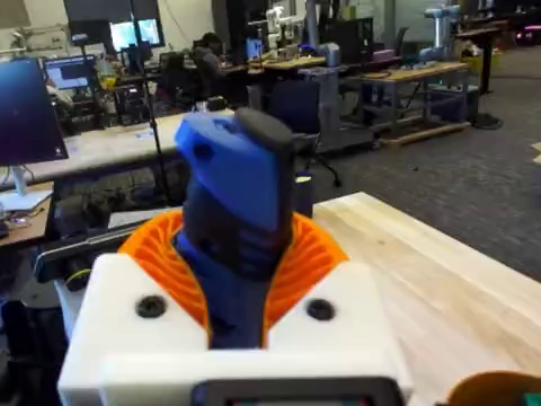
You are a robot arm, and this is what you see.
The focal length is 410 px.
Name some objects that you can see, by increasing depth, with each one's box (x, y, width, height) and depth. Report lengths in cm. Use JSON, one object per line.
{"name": "black office chair", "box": [267, 80, 75, 107], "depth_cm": 318.2}
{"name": "black computer monitor", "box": [43, 55, 53, 35], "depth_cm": 406.7}
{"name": "wooden workbench", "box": [346, 62, 124, 83], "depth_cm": 408.8}
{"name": "wooden workbench", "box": [263, 56, 63, 15], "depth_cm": 446.4}
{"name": "black computer monitor", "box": [322, 18, 52, 46], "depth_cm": 447.8}
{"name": "black office chair", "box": [159, 53, 36, 56], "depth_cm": 512.8}

